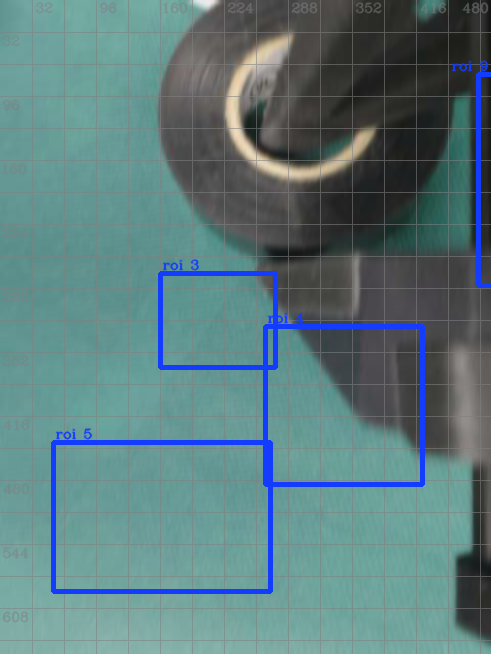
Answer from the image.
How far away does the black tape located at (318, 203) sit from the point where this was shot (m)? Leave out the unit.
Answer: 0.159
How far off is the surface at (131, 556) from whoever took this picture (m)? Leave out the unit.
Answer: 0.168
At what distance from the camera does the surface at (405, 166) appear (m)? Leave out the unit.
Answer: 0.158
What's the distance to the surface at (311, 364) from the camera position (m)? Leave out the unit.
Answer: 0.172
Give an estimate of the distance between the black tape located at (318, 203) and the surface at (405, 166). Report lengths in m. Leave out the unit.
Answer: 0.022
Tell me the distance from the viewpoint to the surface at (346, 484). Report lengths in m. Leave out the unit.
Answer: 0.166
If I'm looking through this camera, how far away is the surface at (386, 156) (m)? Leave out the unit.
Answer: 0.158
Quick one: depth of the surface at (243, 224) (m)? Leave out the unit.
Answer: 0.161
